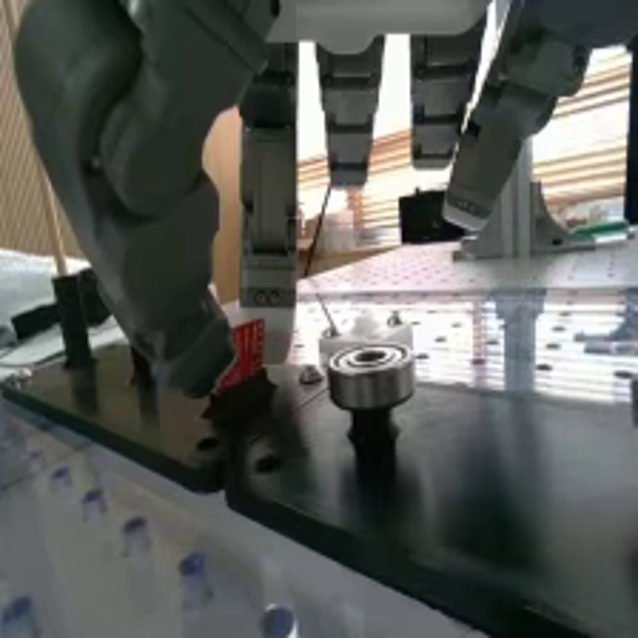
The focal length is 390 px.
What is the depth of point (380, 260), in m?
0.611
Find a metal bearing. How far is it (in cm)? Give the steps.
Location: (363, 377)
Edge pixels: (328, 377), (414, 377)
Size in the image = 414 − 328 = 86 px
Actual size ≈ 2.2 cm
Depth = focal length × actual size / size in the image = 390 × 2.2 / 86 = 10.0 cm
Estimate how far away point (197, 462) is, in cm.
11.0
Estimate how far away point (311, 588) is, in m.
0.075
